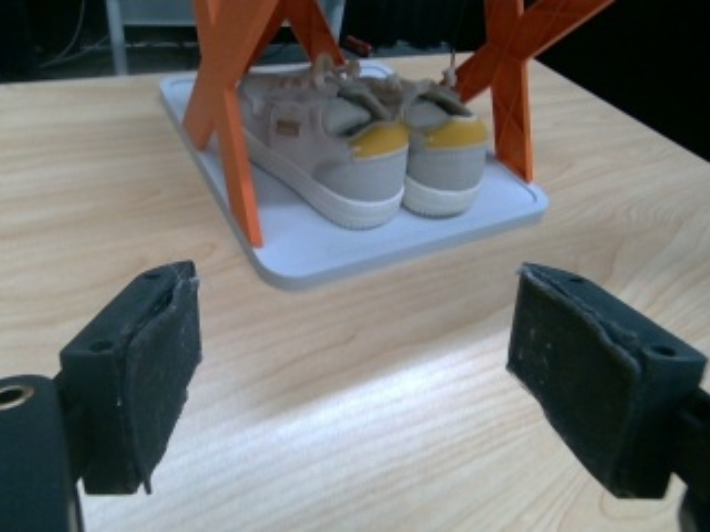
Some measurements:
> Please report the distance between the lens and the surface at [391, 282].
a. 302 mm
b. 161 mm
a. 302 mm
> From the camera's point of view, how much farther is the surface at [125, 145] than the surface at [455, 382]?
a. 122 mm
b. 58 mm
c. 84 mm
c. 84 mm
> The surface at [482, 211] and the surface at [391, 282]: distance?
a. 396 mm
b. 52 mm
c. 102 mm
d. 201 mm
c. 102 mm
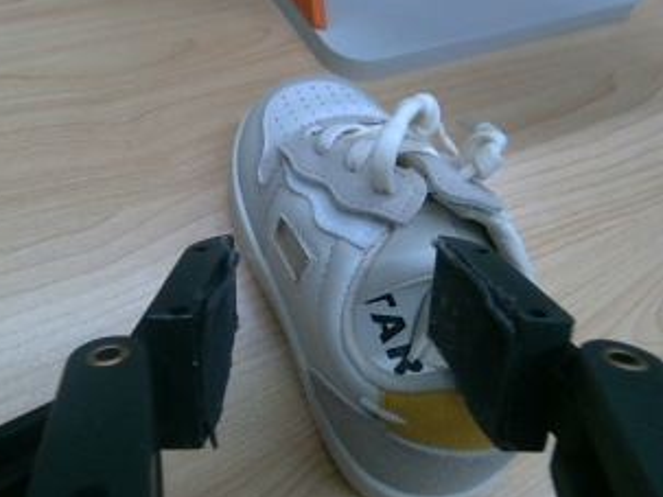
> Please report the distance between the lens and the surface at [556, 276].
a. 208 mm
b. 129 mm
a. 208 mm
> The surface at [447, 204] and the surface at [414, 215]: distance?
11 mm.
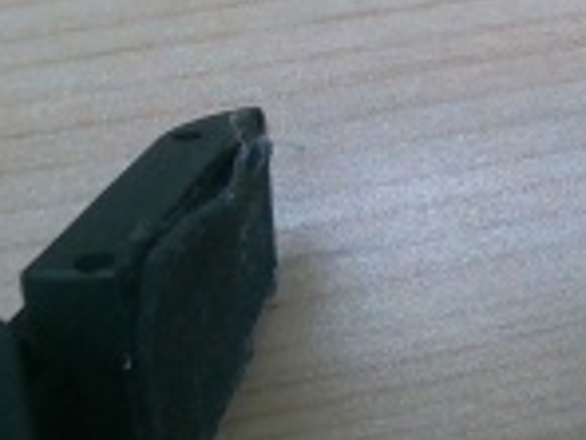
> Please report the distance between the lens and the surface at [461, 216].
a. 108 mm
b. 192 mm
a. 108 mm
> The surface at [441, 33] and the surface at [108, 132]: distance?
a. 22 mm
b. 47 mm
b. 47 mm
